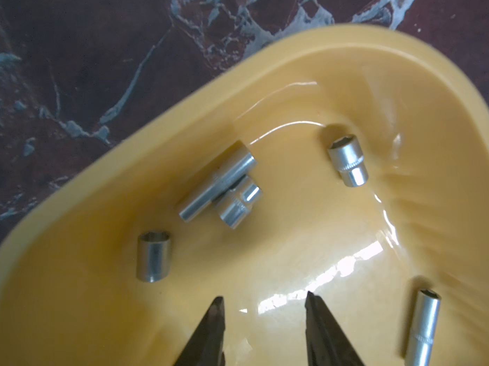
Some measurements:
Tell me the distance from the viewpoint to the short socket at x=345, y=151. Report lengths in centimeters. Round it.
12 centimeters
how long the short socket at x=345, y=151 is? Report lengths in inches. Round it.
1 inch
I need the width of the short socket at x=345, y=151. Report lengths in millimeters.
15 millimeters
